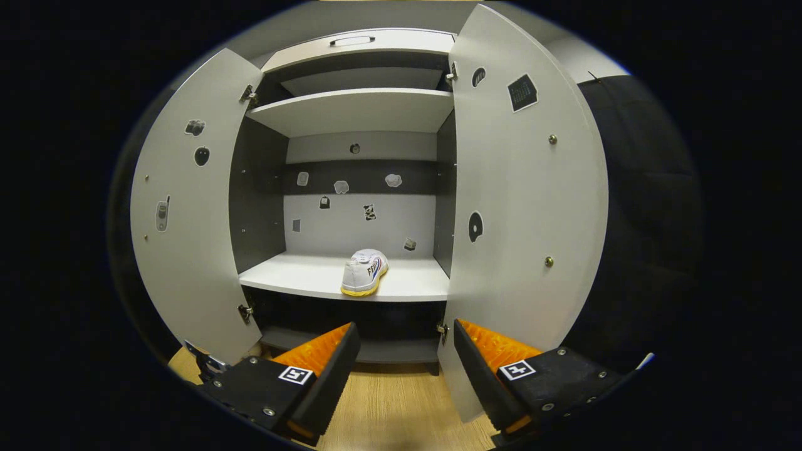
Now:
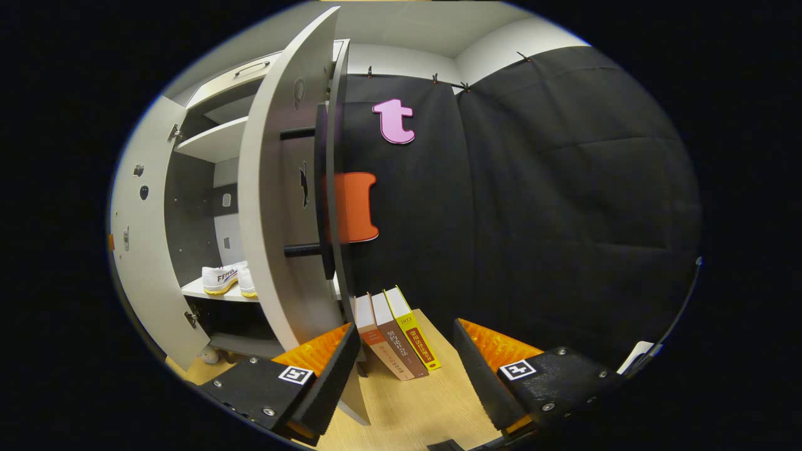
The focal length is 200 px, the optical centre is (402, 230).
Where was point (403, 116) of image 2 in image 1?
hidden
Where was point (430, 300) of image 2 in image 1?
hidden
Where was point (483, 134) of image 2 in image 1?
hidden
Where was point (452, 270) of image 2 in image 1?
hidden
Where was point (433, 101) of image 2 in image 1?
hidden
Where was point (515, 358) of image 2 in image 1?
on the gripper
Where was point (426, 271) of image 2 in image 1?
hidden
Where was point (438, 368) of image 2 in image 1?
hidden
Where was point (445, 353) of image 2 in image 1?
hidden
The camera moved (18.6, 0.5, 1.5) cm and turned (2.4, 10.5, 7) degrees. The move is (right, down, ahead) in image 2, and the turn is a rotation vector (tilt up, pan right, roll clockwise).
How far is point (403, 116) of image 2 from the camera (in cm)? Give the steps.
Same point in image 1: hidden, so can't triangulate
Depth ≈ 82.0 cm
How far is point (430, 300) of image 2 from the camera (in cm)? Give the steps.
Same point in image 1: hidden, so can't triangulate
Depth ≈ 87.4 cm
